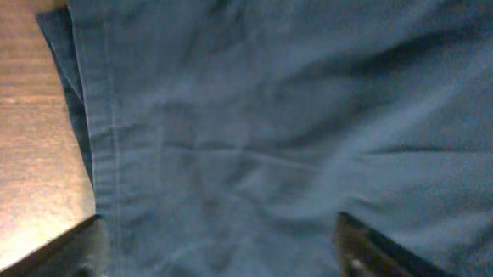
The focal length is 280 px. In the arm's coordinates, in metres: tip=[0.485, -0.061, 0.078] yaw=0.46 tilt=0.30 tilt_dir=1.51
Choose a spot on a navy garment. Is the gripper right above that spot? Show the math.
Navy garment: at (284, 94)
Going straight down, the gripper lands at: (201, 158)
Gap right in the picture ≈ 0.054 m
Gap up in the picture ≈ 0.040 m
Picture right, in the arm's axes = (cos(yaw), sin(yaw)) = (cos(0.46), sin(0.46)) = (0.896, 0.444)
Picture up, in the arm's axes = (-sin(yaw), cos(yaw)) = (-0.444, 0.896)
Move = gap right × picture right + gap up × picture up = 0.054 × (0.896, 0.444) + 0.040 × (-0.444, 0.896) = (0.031, 0.060) m
Target = tip + move = (0.485, -0.061) + (0.031, 0.060) = (0.516, -0.001) m
Distance to move = √(0.031² + 0.060²) = 0.068 m
Lined up (within 0.02 m)? 0.068 ≥ 0.02, so no
